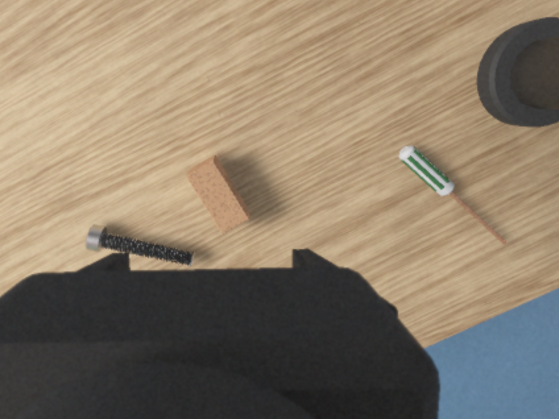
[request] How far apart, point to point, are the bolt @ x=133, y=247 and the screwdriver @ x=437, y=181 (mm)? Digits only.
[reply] 283
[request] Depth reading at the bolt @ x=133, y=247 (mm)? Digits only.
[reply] 358
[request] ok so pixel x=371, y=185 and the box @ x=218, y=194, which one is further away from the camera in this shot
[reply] pixel x=371, y=185
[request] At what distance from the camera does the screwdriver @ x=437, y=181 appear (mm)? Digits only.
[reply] 379
